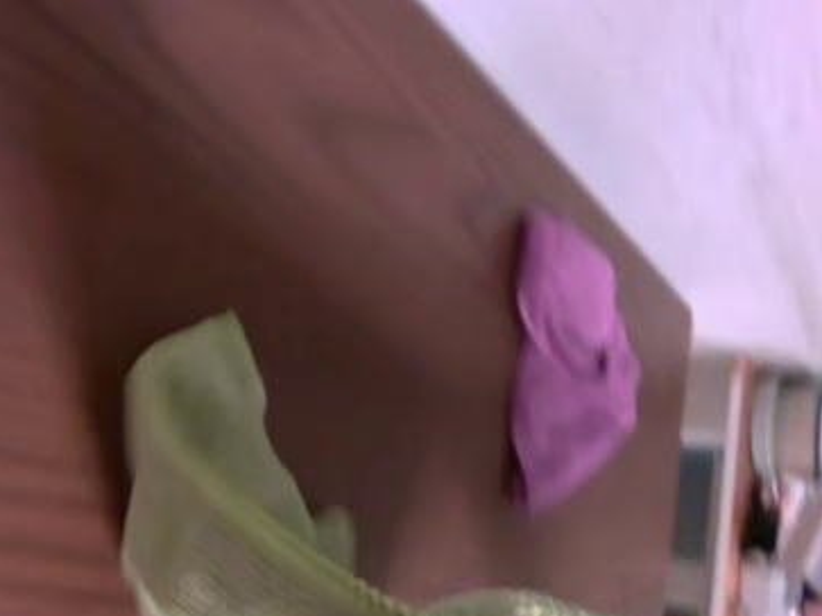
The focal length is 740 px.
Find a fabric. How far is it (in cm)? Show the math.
Pixel: (576, 397)
Edge pixels: (572, 489), (581, 233)
Size in pixels = sqrt((581 - 572)**2 + (489 - 233)**2) = 256 px
True size ~ 20.0 cm
Distance from the camera = focal length * true size / size in pixels = 740 * 20.0 / 256 = 57.8 cm
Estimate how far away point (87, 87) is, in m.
0.25
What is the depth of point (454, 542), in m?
0.48
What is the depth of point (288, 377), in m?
0.34
